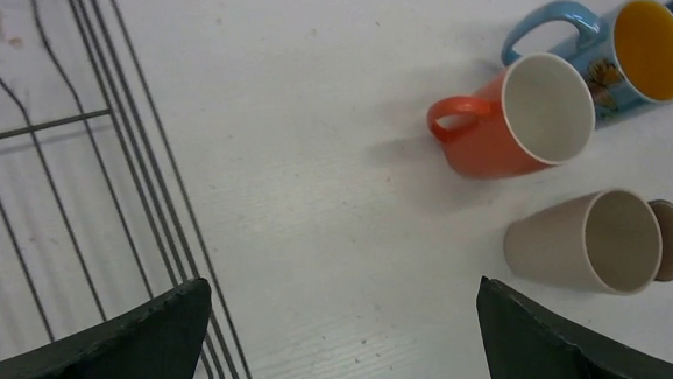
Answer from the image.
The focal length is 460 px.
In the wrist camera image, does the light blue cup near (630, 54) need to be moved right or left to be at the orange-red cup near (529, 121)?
left
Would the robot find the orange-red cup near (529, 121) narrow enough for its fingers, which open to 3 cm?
no
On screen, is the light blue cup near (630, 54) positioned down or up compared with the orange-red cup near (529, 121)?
up
